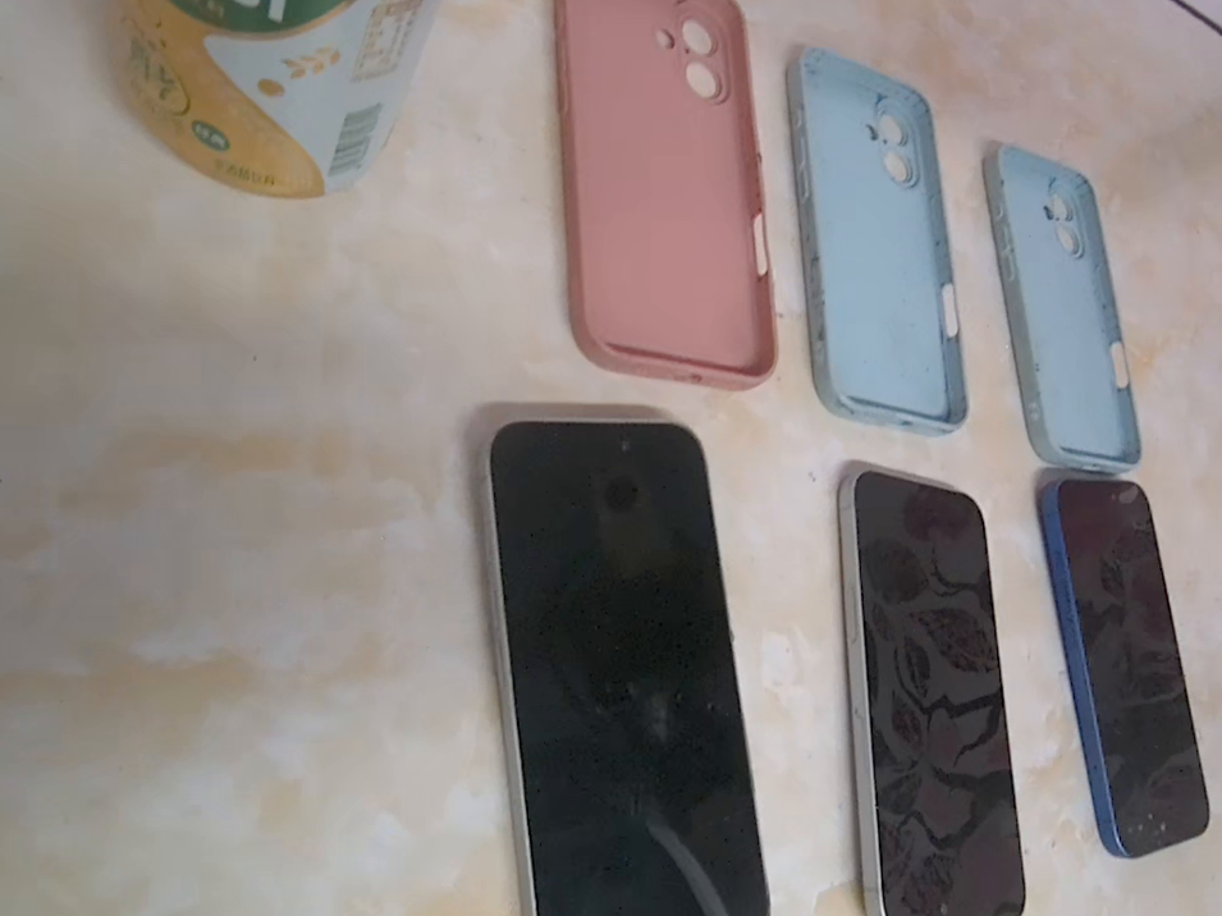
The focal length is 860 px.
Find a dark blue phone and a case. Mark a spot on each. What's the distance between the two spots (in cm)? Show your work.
Dark blue phone: at (1097, 514), depth ≈ 38.1 cm
Case: at (866, 151), depth ≈ 36.5 cm
Offset in the image plane ≈ 17.9 cm
Depth offset = 38.1 - 36.5 = 1.6 cm
Total distance = √(offset in the image plane² + depth offset²) = √(17.9² + 1.6²) = 18.0 cm
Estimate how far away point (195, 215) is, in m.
0.215
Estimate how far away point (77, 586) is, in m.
0.184
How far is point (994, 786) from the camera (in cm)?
30.9
